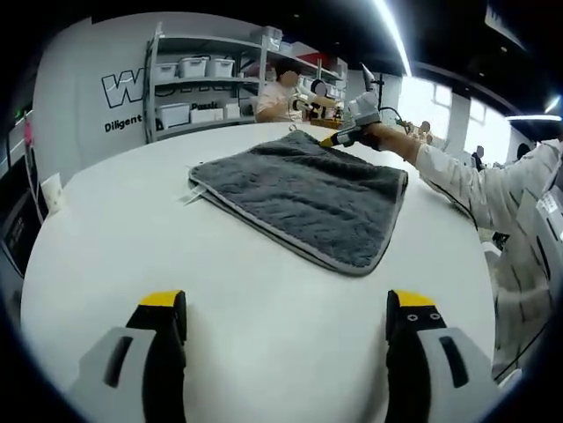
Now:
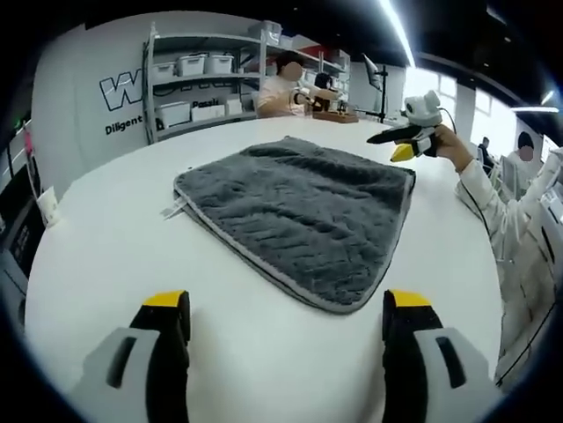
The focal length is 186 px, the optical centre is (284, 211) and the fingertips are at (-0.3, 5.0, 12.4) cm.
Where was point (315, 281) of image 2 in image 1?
[333, 248]
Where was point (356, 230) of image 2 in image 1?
[360, 214]
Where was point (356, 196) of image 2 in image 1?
[357, 189]
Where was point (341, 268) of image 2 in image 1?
[352, 240]
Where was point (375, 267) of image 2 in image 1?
[378, 241]
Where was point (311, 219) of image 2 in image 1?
[323, 205]
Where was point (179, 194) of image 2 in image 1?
[197, 183]
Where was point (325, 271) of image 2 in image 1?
[340, 241]
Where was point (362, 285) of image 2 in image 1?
[370, 253]
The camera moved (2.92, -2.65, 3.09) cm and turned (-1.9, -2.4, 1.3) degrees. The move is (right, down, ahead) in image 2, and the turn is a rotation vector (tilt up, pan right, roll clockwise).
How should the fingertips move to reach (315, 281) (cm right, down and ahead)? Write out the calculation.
Same point in image 1: (333, 248)
Lens distortion: too large to triangulate
Depth by eye ≈ 13.9 cm
Right of the camera ≈ 2.4 cm
Down from the camera ≈ 5.5 cm
Offset = (right, down, depth) - fingertips = (2.4, 5.5, 13.9) - (-0.3, 5.0, 12.4) = (2.7, 0.5, 1.5) cm
Is that point where the fingertips would close? maybe
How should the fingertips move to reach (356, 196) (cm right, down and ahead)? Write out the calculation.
Same point in image 1: (357, 189)
Lens distortion: small
Corrected for the turn = (357, 189) rotated by (1.9, 2.4, -1.3) degrees = (366, 180)
Shift in y = 180 - 196 = -16 px
Pixels from centre = 180 - 211 = -31 px
Depth = (focal length × move down - pixels from centre × move ahead) / shift = (186 × (-2.65) - (-31) × 3.09) / (-16) = (-492.9 - (-95.79)) / (-16) = -397.11 / (-16) = 24.8 cm
Right of the camera ≈ 10.1 cm
Down from the camera ≈ -2.2 cm
Offset = (right, down, depth) - fingertips = (10.1, -2.2, 24.8) - (-0.3, 5.0, 12.4) = (10.4, -7.2, 12.4) cm
Is that point where the fingertips would close? no
